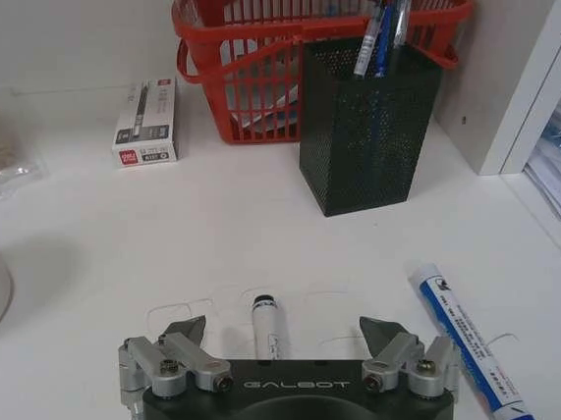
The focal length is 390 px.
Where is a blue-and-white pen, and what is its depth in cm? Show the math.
Position in the image: (510, 412)
Edges: (474, 380), (498, 365)
Size in pixels = sqrt((498 - 474)^2 + (380 - 365)^2) = 28 px
Real size: about 1.4 cm
Depth = focal length * real size / size in pixels = 390 * 1.4 / 28 = 19.5 cm
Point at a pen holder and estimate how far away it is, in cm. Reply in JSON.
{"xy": [364, 127], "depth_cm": 25.4}
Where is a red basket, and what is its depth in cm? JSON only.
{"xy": [244, 43], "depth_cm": 29.5}
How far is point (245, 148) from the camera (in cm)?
38.0
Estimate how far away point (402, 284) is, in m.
0.257
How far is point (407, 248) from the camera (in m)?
0.279
